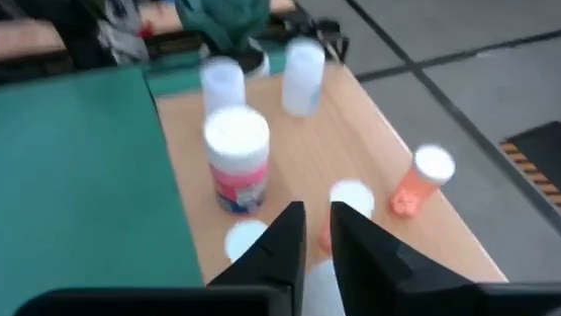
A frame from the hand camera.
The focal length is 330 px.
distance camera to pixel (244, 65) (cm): 43.9
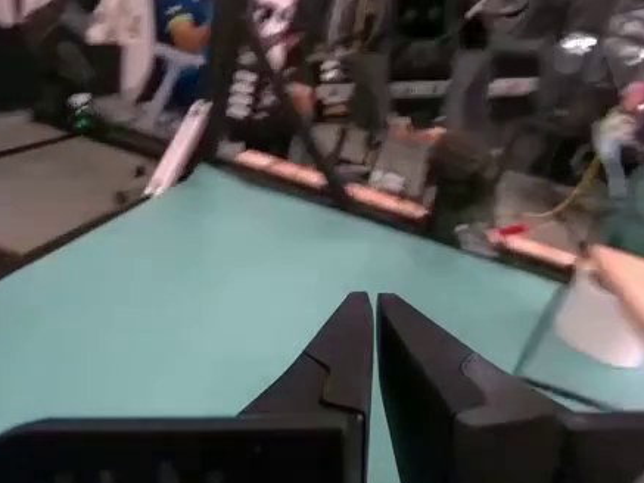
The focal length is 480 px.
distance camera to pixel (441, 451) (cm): 6.5
